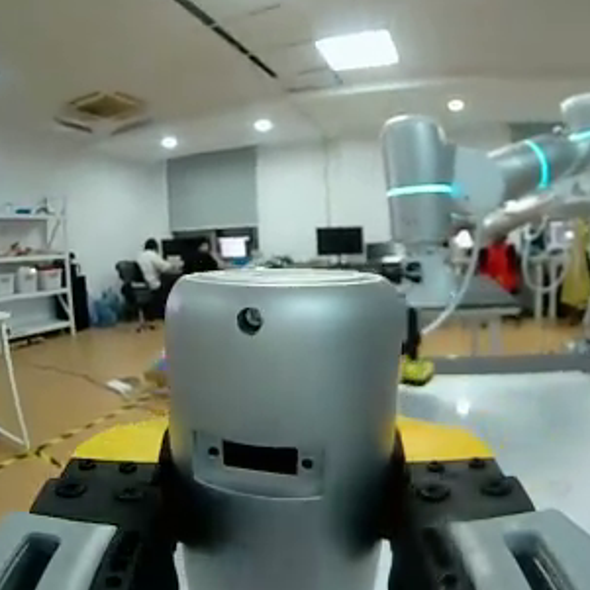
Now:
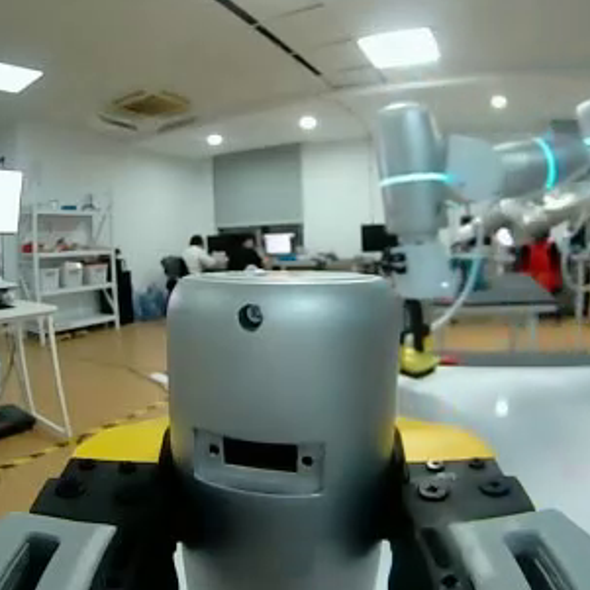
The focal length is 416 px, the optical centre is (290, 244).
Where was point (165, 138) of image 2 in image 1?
[120, 140]
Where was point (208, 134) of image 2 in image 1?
[163, 136]
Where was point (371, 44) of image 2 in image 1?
[329, 46]
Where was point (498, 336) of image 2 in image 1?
[459, 338]
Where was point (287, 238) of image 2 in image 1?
[242, 241]
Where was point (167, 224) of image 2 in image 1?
[122, 228]
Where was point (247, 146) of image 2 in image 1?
[202, 148]
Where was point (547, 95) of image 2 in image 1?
[504, 98]
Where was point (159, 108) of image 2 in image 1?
[114, 110]
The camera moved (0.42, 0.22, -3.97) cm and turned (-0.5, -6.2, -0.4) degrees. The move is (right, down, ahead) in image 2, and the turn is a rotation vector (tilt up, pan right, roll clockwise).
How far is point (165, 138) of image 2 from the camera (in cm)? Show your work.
Same point in image 1: (120, 140)
Lens distortion: too large to triangulate
Depth by eye ≈ 522.7 cm
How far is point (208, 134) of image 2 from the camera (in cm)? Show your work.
Same point in image 1: (163, 136)
Lens distortion: too large to triangulate
Depth by eye ≈ 523.1 cm
